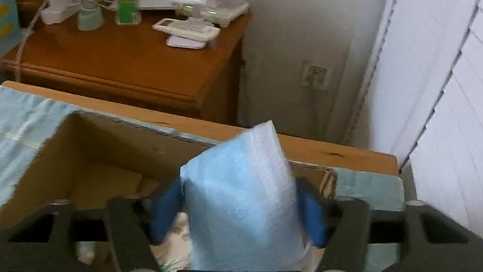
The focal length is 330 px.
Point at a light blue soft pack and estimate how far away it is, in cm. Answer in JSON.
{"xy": [239, 187], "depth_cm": 12.1}
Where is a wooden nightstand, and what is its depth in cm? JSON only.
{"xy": [118, 63], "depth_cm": 56.0}
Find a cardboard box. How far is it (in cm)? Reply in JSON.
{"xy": [96, 158], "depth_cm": 28.7}
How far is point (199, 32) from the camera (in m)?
0.608
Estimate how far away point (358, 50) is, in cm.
79.7
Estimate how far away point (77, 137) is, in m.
0.267
